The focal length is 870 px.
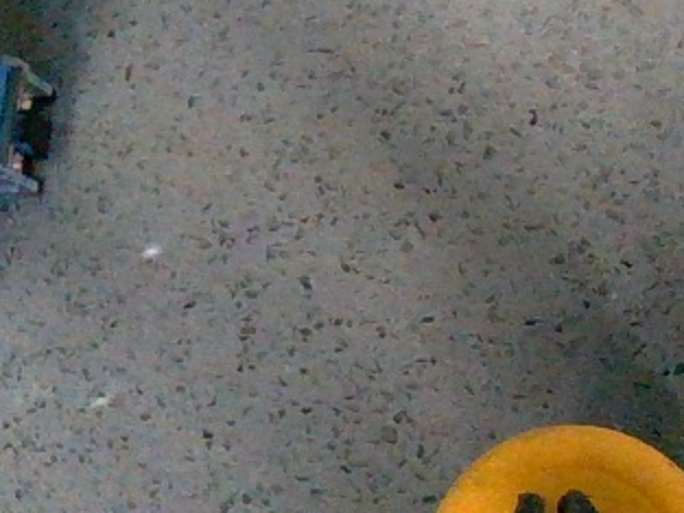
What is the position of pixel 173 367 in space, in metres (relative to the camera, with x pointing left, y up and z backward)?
(0.041, -0.028, -0.223)

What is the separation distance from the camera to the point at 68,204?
248 mm

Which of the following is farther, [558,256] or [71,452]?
[71,452]

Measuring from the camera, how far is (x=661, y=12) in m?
0.204

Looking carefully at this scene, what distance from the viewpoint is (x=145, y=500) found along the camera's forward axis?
217 mm

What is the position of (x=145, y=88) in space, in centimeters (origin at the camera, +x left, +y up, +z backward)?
(5.2, 4.5, -24.9)

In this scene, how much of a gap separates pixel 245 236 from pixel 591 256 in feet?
0.284

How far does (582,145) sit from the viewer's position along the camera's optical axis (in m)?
0.202

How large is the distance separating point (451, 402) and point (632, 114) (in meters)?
0.080

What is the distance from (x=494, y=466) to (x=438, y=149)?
0.119 m

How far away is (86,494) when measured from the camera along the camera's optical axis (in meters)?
0.223

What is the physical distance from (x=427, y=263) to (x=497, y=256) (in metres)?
0.017

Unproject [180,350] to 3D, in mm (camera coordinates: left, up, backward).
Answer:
(39, -24, -224)

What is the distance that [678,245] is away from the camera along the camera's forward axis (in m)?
0.187

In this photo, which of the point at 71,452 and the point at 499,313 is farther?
the point at 71,452

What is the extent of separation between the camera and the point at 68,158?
252 millimetres

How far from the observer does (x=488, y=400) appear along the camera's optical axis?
0.633 feet

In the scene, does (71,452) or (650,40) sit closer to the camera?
(650,40)

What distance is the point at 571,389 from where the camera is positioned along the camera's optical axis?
0.612 feet

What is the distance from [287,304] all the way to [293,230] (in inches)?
0.74

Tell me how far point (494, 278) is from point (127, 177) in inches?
4.09
